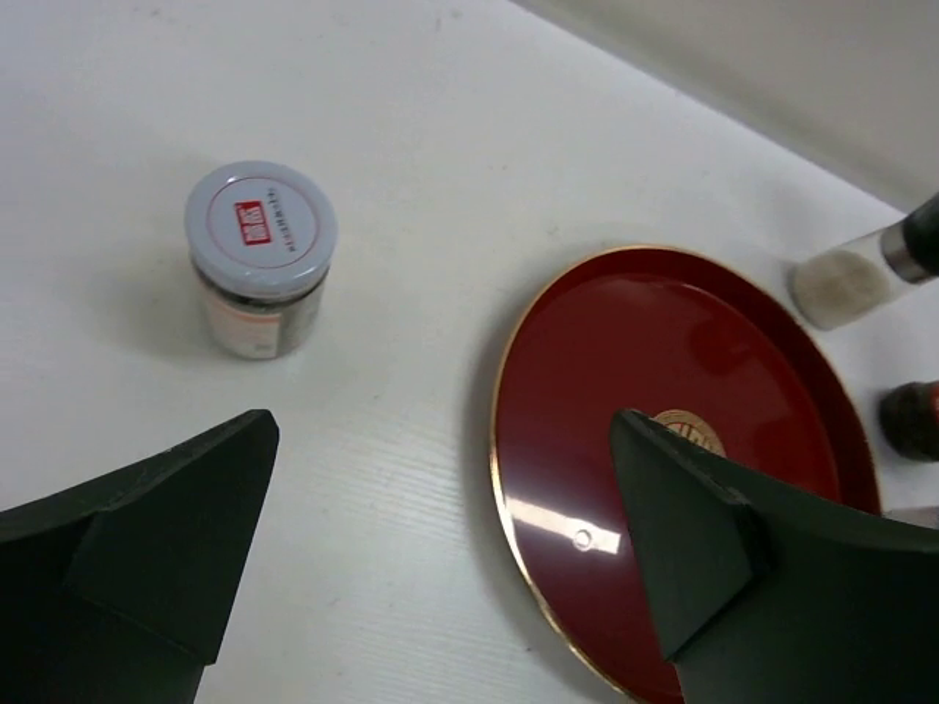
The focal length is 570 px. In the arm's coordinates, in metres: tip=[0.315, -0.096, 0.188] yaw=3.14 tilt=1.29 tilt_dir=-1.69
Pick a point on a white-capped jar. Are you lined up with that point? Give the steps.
White-capped jar: at (261, 233)
Spot straight below the gripper: (329, 511)
Offset right in the image ≈ -0.051 m
Offset up in the image ≈ 0.099 m
Image right, in the arm's axes = (cos(yaw), sin(yaw)) = (cos(3.14), sin(3.14)) = (-1.000, 0.002)
Image up, in the arm's axes = (-sin(yaw), cos(yaw)) = (-0.002, -1.000)
Move = offset right × image right + offset up × image up = -0.051 × (-1.000, 0.002) + 0.099 × (-0.002, -1.000) = (0.051, -0.099) m
Target = tip + move = (0.315, -0.096) + (0.051, -0.099) = (0.366, -0.195) m
Length of the move = √(0.051² + (-0.099)²) = 0.111 m
Lined up (within 0.02 m)? 0.111 ≥ 0.02, so no
